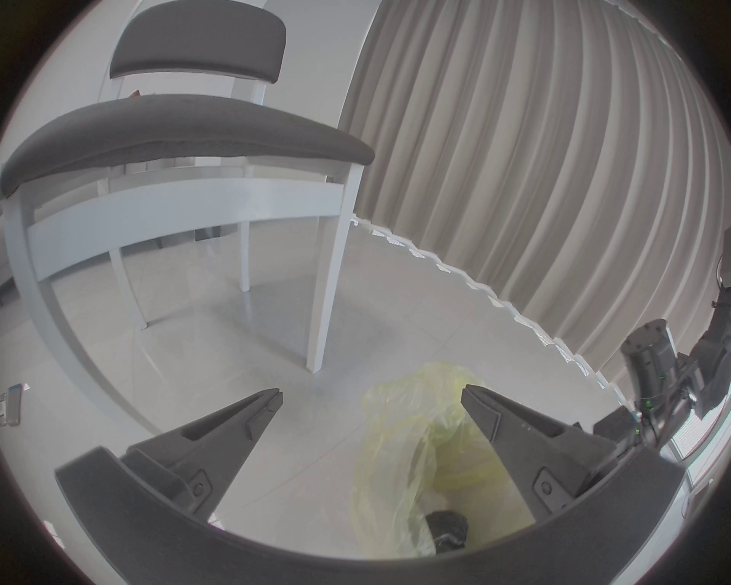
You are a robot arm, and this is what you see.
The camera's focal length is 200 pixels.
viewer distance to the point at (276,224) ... 1.196 m
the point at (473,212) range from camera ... 1.085 m
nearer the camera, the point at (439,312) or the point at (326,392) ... the point at (326,392)
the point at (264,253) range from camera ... 0.841 m
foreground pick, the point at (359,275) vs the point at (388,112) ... the point at (359,275)
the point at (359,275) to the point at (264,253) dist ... 0.456 m
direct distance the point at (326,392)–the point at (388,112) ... 1.859 m
